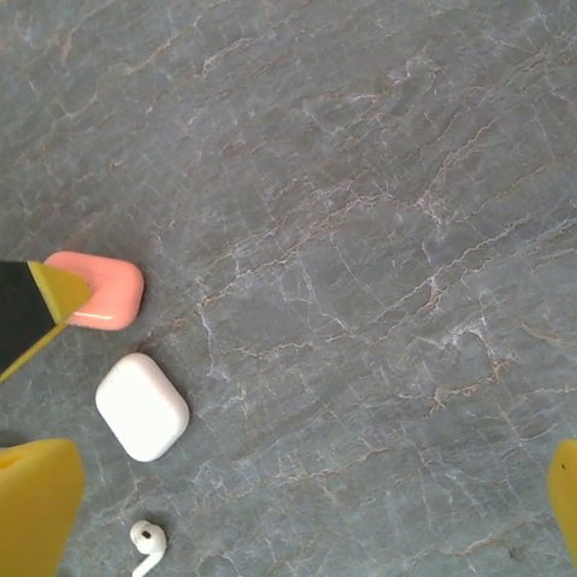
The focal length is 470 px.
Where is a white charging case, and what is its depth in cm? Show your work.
Pixel: (146, 413)
Opposite edges: (112, 370), (170, 445)
Apparent span = sqrt((170 - 112)^2 + (445 - 370)^2) = 95 px
True span: about 5.7 cm
Depth = focal length * true span / apparent span = 470 * 5.7 / 95 = 28.2 cm
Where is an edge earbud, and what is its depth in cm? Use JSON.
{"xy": [148, 537], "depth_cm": 26.0}
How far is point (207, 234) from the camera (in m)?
0.30
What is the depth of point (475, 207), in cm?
24.8
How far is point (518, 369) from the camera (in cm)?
22.7
